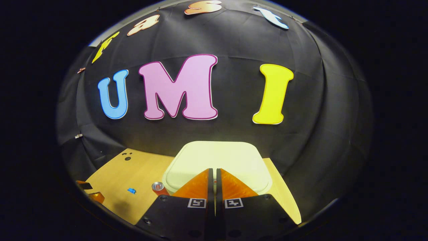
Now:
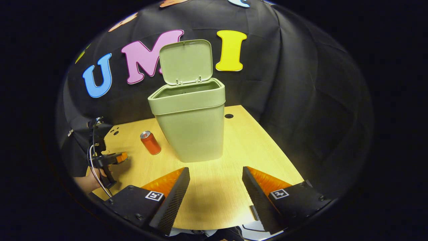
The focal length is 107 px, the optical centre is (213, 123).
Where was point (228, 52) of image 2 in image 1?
[270, 98]
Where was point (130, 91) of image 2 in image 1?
[148, 125]
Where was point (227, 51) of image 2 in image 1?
[269, 96]
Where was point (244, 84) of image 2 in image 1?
[280, 137]
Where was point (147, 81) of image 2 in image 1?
[167, 121]
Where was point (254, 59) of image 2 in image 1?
[296, 106]
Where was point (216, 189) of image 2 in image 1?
out of view
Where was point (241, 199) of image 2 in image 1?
out of view
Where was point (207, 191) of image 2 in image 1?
out of view
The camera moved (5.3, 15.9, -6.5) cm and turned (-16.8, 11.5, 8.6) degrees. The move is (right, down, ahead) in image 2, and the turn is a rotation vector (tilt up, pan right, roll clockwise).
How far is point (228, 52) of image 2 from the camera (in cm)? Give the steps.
In image 1: (270, 98)
Lens distortion: too large to triangulate
Depth by eye ≈ 43.1 cm
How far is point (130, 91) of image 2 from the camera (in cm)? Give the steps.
In image 1: (148, 125)
Lens distortion: too large to triangulate
Depth by eye ≈ 47.0 cm
